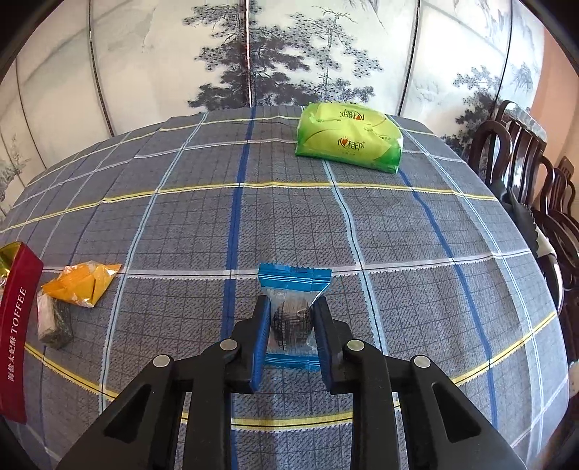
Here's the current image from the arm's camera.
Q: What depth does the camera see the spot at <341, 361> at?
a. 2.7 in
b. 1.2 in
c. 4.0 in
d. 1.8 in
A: a. 2.7 in
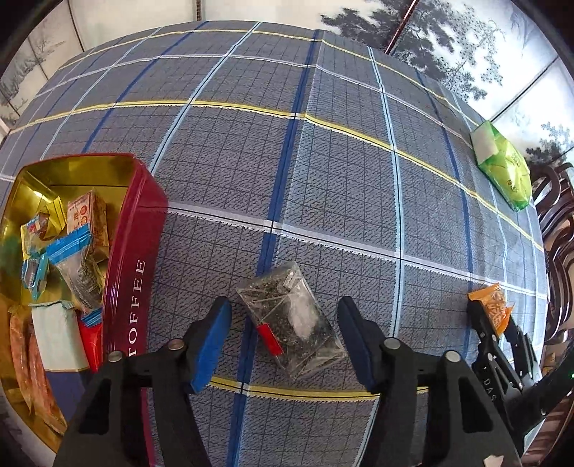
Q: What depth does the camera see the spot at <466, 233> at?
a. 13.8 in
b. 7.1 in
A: b. 7.1 in
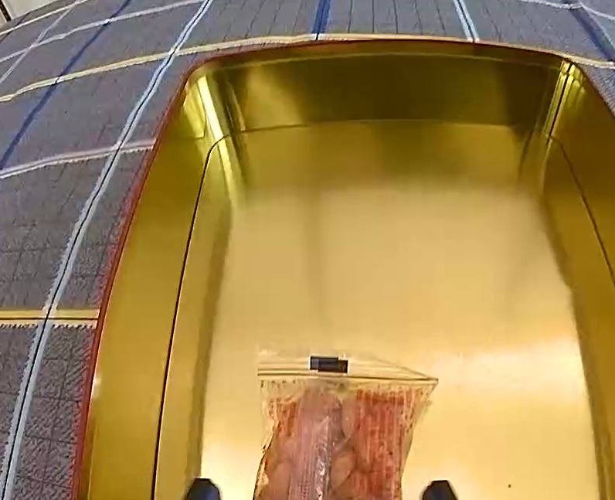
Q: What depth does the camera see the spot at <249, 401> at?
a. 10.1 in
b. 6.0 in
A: b. 6.0 in
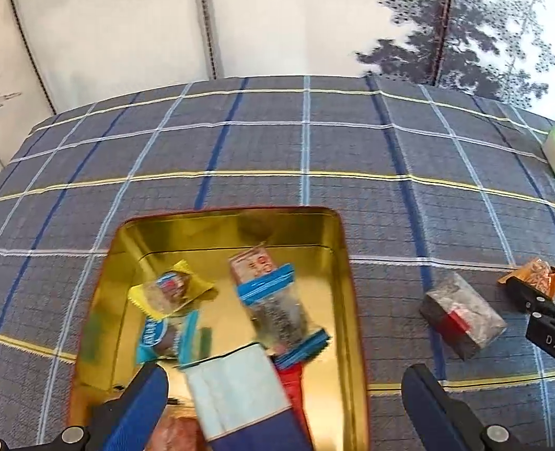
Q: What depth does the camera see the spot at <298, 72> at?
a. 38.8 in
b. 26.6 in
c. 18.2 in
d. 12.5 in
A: b. 26.6 in
